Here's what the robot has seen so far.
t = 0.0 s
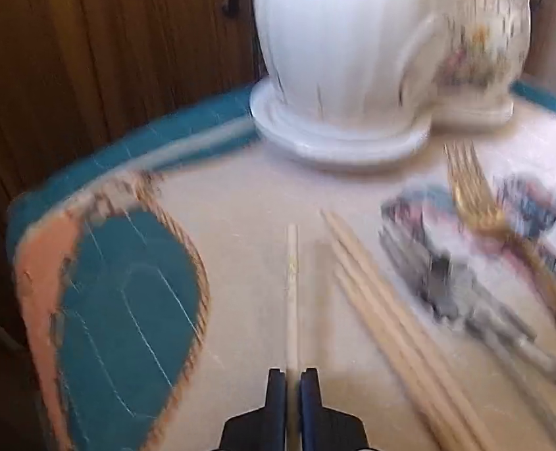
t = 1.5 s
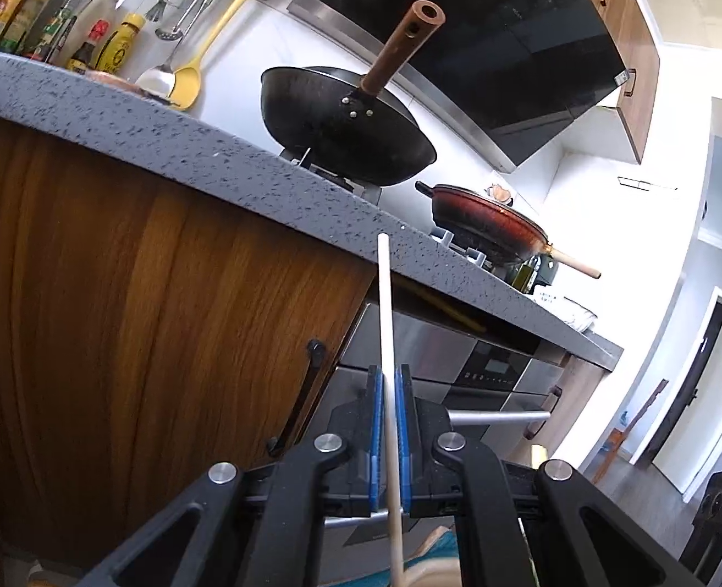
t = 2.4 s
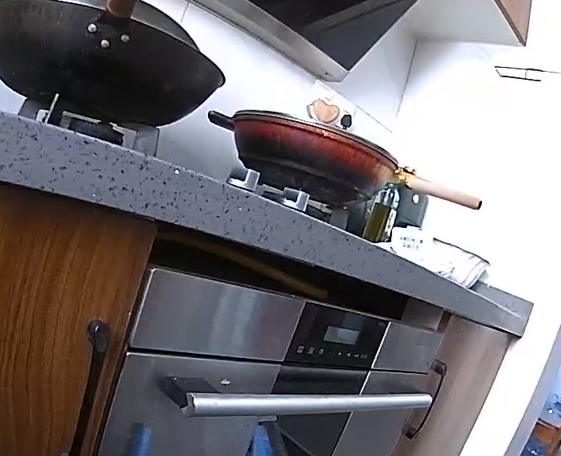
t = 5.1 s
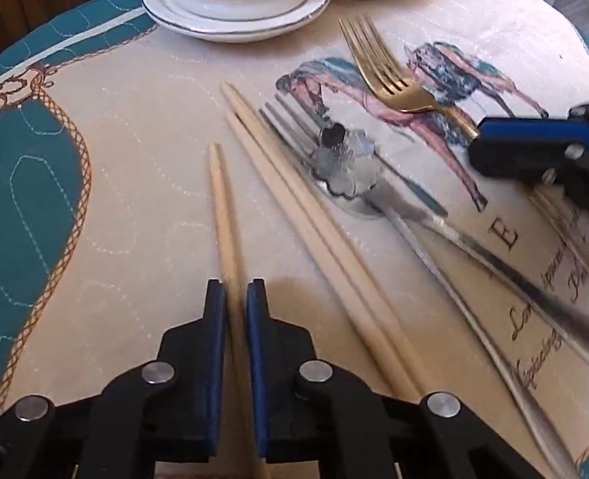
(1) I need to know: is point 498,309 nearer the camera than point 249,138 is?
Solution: yep
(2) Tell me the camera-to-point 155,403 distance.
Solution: 7.0 centimetres
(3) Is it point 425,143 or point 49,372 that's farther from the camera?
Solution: point 425,143
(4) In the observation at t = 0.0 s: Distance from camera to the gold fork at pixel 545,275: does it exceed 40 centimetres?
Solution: nope
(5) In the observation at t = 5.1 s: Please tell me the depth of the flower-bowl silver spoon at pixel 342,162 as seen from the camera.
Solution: 15.4 centimetres
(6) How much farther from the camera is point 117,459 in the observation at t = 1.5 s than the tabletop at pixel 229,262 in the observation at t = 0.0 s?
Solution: 9.2 centimetres
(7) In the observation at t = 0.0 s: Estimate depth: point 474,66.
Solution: 19.1 centimetres
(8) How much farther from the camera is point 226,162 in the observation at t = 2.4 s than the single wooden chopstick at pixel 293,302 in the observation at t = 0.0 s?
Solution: 96.6 centimetres
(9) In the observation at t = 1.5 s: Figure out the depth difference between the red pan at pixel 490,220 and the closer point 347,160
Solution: 17.8 centimetres
